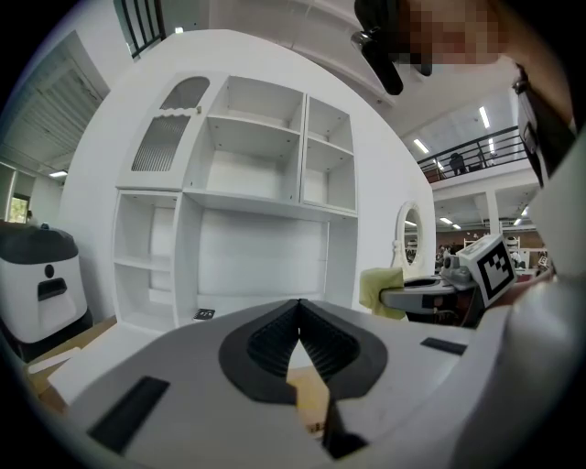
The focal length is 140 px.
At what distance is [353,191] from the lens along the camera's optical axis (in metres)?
0.608

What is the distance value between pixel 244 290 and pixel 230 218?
1.234ft

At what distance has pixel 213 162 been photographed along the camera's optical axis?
24.06 inches

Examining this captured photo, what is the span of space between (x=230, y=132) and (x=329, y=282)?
2.982 ft

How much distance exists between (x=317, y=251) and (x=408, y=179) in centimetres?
141.8

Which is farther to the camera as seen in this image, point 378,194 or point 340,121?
point 378,194

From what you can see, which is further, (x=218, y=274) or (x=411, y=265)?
(x=411, y=265)

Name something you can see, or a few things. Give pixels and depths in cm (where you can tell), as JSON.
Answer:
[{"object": "book", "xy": [309, 393]}, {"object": "cloth", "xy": [379, 288], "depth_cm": 17.7}]

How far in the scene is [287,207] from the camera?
1.730 feet

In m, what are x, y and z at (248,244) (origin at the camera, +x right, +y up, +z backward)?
(-0.236, -0.055, -0.681)

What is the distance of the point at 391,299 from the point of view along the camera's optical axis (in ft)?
0.522

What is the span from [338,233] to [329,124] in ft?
2.263

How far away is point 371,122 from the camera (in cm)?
106.6

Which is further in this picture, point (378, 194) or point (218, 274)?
point (378, 194)

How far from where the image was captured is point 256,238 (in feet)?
2.283

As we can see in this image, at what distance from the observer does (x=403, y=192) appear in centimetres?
116.2

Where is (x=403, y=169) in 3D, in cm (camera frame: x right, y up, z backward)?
(118.3, 70.6, -120.6)

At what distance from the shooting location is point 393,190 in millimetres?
1088
